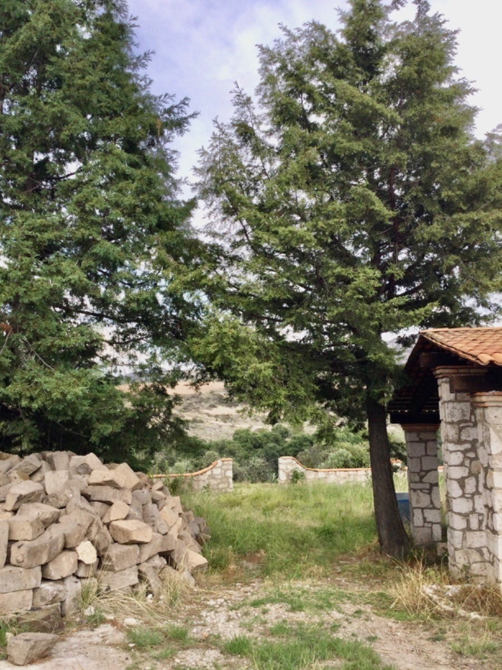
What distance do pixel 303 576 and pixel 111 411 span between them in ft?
12.9

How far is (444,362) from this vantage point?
7594 mm

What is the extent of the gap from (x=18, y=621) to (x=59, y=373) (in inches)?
132

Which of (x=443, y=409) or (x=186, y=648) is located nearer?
(x=186, y=648)

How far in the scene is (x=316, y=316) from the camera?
8773 millimetres

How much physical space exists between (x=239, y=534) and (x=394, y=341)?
4645 mm

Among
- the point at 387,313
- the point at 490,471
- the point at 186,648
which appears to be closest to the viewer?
the point at 186,648

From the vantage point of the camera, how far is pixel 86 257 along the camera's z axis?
28.6 ft

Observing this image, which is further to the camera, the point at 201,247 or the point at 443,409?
the point at 201,247

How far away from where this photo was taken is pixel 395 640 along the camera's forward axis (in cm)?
546

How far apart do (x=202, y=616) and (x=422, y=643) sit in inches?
95.9

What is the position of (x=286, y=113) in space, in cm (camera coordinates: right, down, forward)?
(65, -410, 969)

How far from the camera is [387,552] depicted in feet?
31.3

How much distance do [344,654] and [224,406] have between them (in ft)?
85.4

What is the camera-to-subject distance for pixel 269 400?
26.6 ft

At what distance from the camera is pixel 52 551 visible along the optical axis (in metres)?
5.83

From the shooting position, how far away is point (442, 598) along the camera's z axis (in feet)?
21.4

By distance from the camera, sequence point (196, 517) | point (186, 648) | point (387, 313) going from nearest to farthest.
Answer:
point (186, 648)
point (387, 313)
point (196, 517)

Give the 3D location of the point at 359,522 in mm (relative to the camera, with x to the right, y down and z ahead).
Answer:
(2454, 4233, 11859)

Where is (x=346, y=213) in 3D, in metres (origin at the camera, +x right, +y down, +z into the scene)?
(1.57, -2.01, 8.64)

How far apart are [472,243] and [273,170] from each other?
3668mm

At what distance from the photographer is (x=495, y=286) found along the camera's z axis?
8.33 metres

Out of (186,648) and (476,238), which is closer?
(186,648)
